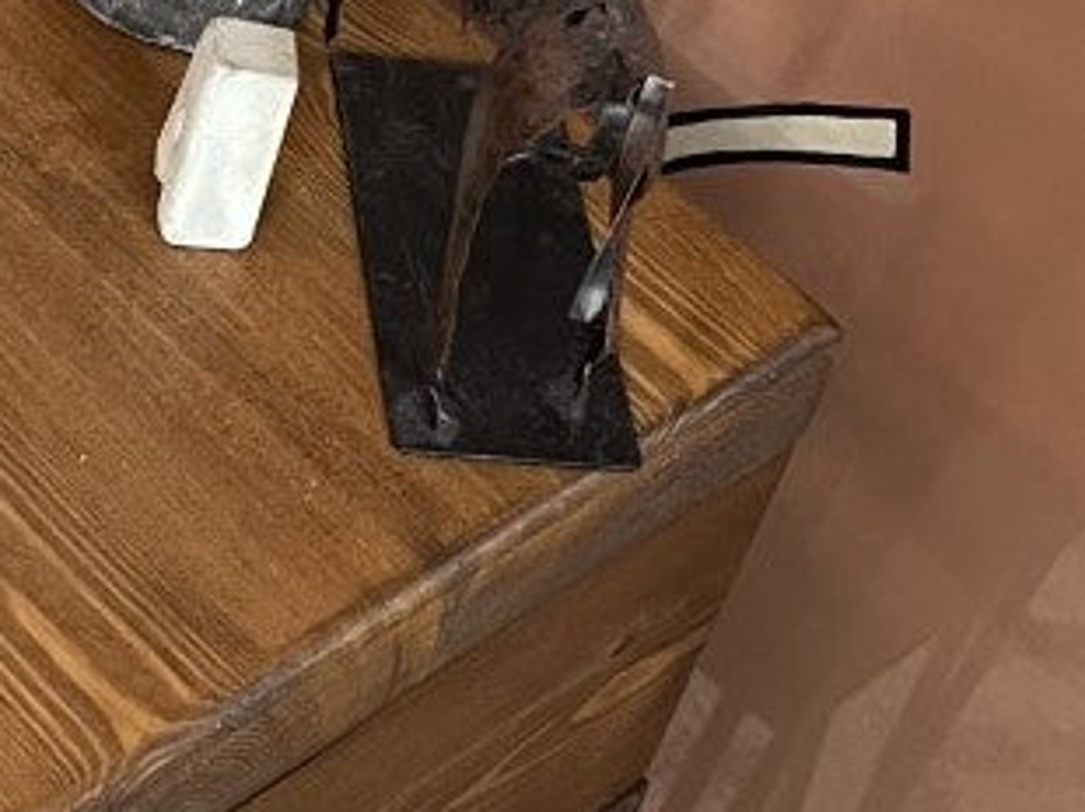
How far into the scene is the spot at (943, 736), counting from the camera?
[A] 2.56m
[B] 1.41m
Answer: B
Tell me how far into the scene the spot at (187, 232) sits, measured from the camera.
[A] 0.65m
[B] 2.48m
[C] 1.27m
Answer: C
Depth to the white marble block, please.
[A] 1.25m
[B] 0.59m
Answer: A
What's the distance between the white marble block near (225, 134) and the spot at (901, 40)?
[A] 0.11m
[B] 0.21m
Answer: B
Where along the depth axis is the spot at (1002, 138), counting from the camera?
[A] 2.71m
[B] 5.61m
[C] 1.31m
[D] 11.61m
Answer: C
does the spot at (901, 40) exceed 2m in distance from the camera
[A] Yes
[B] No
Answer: B
